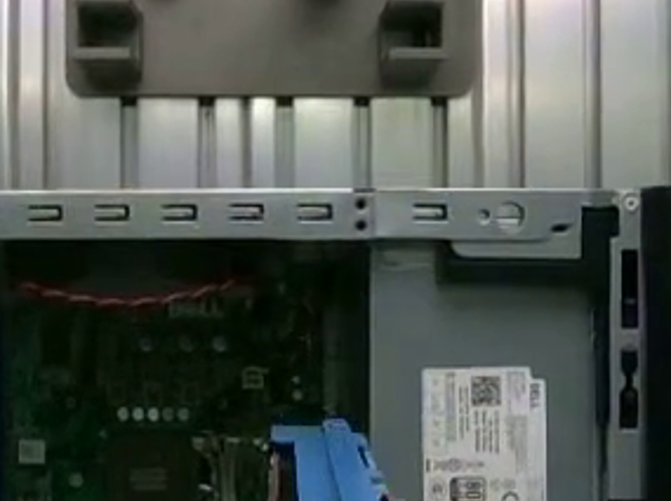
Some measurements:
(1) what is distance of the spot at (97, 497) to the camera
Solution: about 450mm
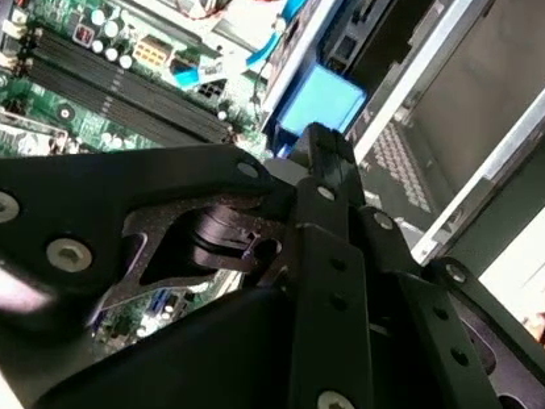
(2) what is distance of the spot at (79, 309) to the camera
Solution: about 71mm
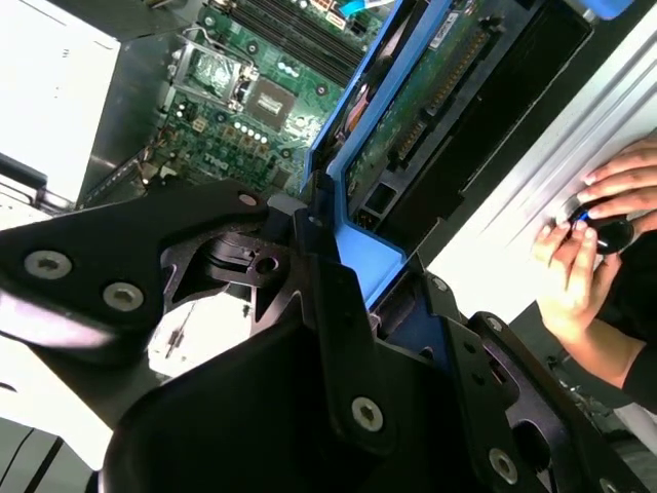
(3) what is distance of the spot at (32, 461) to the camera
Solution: about 1095mm
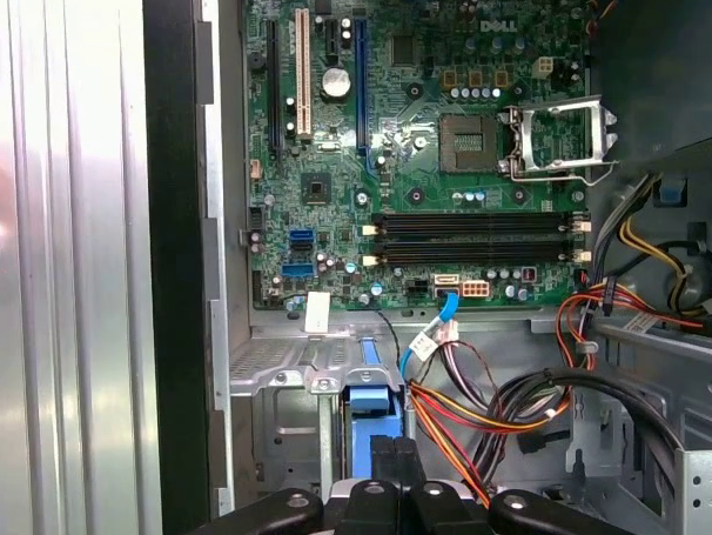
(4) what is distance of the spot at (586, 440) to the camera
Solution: about 298mm
